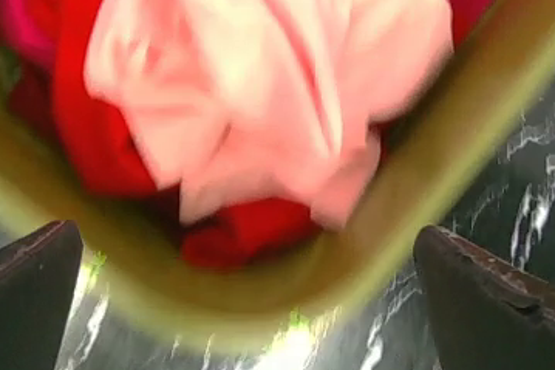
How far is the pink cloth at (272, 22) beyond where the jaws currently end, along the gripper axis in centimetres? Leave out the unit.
10.9
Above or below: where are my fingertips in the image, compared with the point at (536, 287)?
above
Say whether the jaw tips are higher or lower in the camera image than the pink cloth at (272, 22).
lower
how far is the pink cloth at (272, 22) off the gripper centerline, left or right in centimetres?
right 0.8
